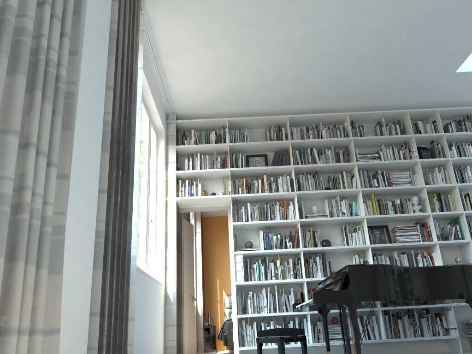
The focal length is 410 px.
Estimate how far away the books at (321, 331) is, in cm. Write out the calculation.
Edges: (319, 317), (323, 342)
True size ≈ 29.9 cm
Size in the image = √((323 − 319)² + (342 − 317)²) = 25 px
Distance from the camera = focal length × true size / size in the image = 410 × 29.9 / 25 = 490.4 cm
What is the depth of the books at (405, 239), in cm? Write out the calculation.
Edges: (393, 239), (420, 239)
True size ≈ 35.2 cm
Size in the image = 420 − 393 = 27 px
Distance from the camera = focal length × true size / size in the image = 410 × 35.2 / 27 = 534.5 cm
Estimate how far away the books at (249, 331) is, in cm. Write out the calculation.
Edges: (248, 318), (250, 346)
True size ≈ 33.6 cm
Size in the image = √((250 − 248)² + (346 − 318)²) = 28 px
Distance from the camera = focal length × true size / size in the image = 410 × 33.6 / 28 = 492.0 cm
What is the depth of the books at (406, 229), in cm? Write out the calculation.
Edges: (391, 230), (418, 228)
True size ≈ 34.6 cm
Size in the image = √((418 − 391)² + (230 − 228)²) = 27 px
Distance from the camera = focal length × true size / size in the image = 410 × 34.6 / 27 = 525.4 cm
